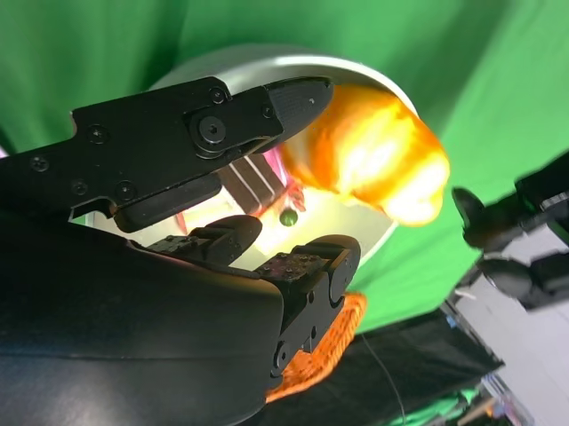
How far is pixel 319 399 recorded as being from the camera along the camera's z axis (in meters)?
0.84

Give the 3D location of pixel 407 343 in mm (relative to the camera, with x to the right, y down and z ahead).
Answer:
(339, 375, 981)

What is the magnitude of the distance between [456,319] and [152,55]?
112.7cm

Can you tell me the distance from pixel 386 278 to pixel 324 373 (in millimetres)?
161

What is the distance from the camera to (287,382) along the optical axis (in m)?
0.43

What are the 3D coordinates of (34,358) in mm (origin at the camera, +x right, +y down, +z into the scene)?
(-33, 19, 45)

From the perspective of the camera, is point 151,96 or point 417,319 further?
point 417,319

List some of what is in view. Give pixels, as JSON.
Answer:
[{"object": "roll", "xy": [374, 160]}]

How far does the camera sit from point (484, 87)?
342 millimetres

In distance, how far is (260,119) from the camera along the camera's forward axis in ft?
0.29

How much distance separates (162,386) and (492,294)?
255.2cm

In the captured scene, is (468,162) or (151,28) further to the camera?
(468,162)

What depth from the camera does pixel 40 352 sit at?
45 millimetres

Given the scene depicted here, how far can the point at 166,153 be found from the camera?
0.248ft

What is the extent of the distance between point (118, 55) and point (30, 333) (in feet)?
0.64

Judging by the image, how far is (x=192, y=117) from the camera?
7.9 centimetres

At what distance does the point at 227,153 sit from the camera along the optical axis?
0.09m

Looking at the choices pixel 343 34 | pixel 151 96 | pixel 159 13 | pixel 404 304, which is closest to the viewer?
pixel 151 96
